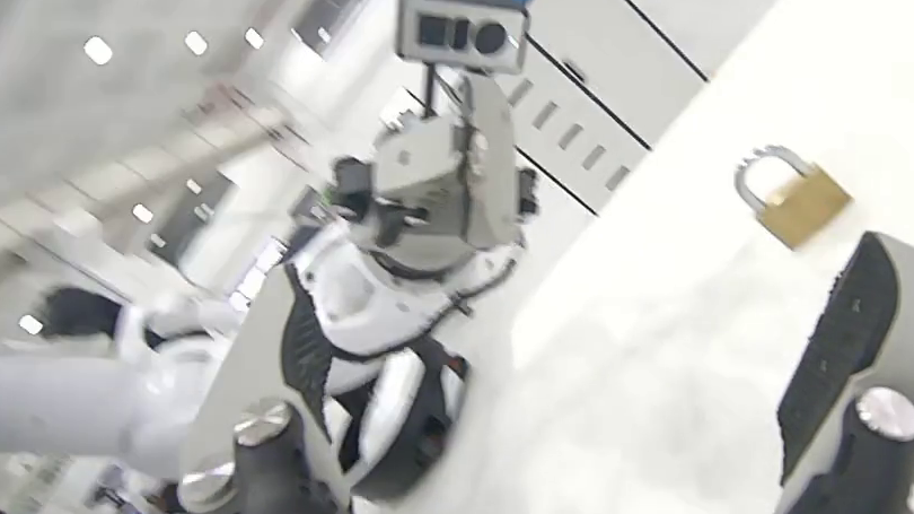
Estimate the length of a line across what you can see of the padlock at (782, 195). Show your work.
Physical size ≈ 4.2 cm
Edges: (758, 220), (813, 164)
Size in the image = √((813 − 758)² + (220 − 164)²) = 78 px
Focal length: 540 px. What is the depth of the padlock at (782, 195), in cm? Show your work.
Distance = focal length × physical size / size in the image = 540 × 4.2 / 78 = 29.1 cm
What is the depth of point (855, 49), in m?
0.381
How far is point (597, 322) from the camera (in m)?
0.465
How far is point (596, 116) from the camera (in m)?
2.260
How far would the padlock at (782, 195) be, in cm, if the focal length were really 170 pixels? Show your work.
Distance = focal length × physical size / size in the image = 170 × 4.2 / 78 = 9.2 cm
